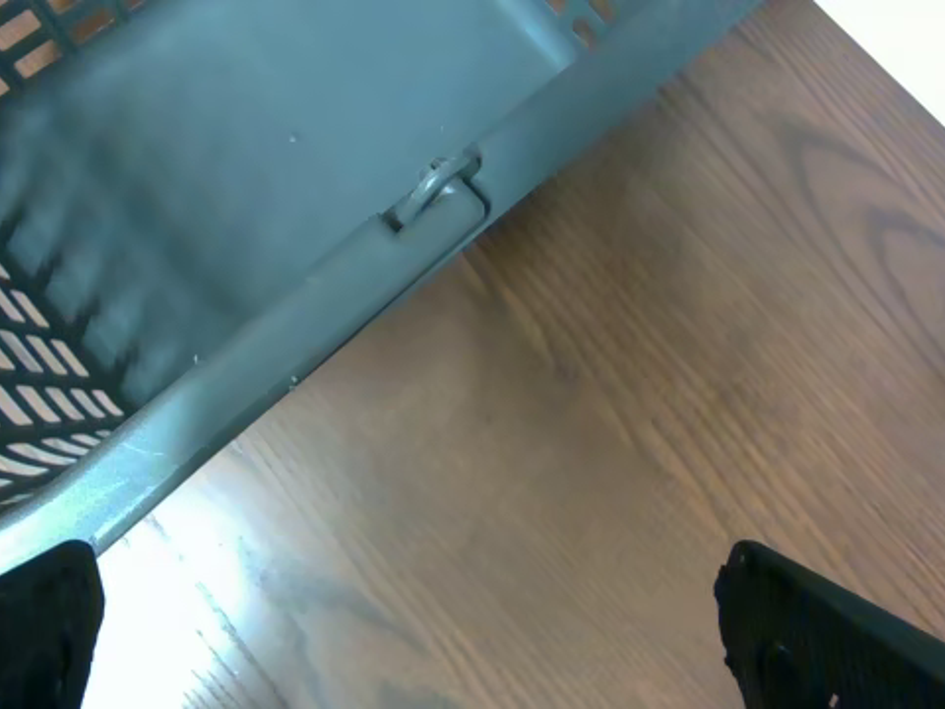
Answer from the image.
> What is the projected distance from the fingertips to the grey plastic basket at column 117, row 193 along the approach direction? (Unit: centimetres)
Around 32.1 centimetres
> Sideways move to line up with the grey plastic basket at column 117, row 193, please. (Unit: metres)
0.176 metres left
